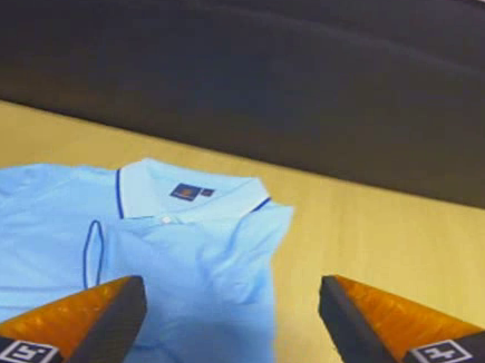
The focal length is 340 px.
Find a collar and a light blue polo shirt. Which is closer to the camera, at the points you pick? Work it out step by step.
Collar: at (148, 177), depth ≈ 42.9 cm
Light blue polo shirt: at (39, 231), depth ≈ 30.7 cm
Depths: 30.7 < 42.9
Answer: light blue polo shirt
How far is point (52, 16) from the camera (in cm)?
37.2
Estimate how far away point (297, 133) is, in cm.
43.4
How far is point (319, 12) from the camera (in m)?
0.298
